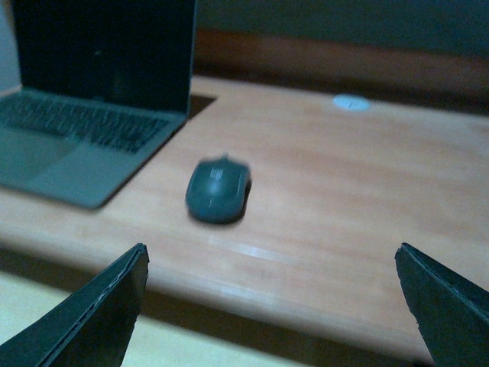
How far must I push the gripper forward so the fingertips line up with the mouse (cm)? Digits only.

17.4

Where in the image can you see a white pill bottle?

Not in the image.

